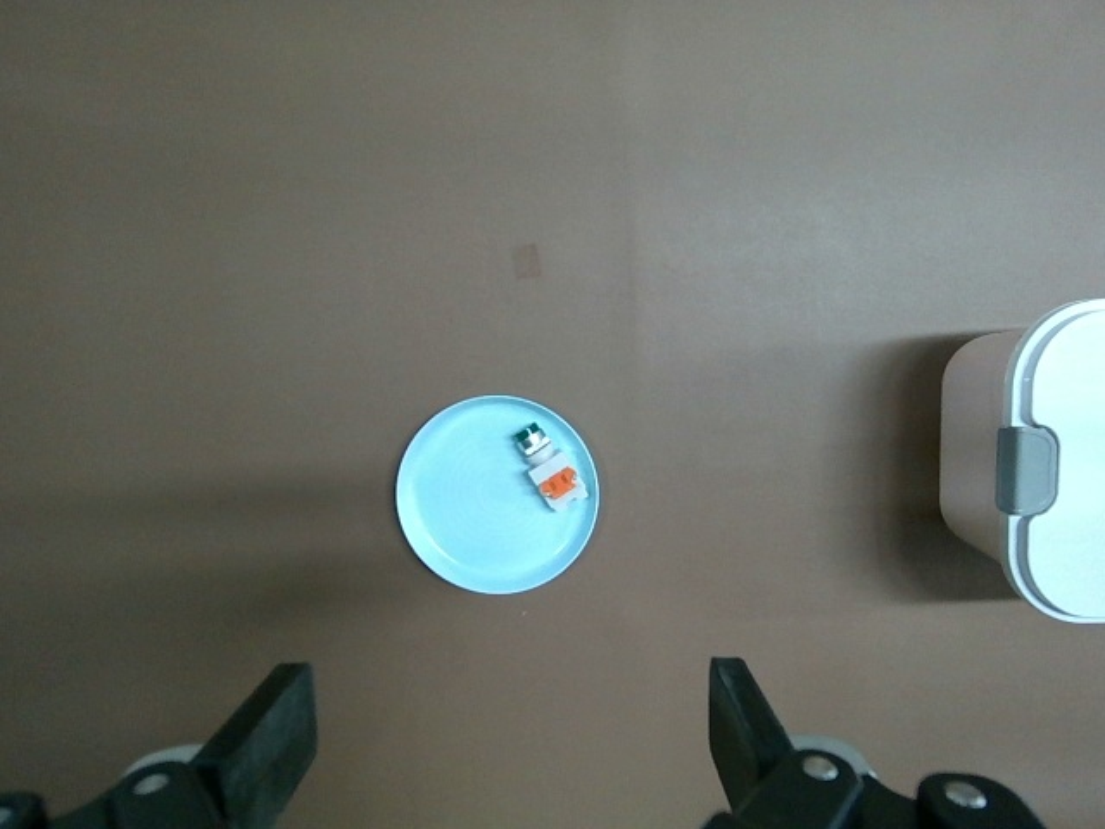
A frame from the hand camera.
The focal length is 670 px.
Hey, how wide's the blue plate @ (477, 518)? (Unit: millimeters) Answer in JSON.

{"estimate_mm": 184}

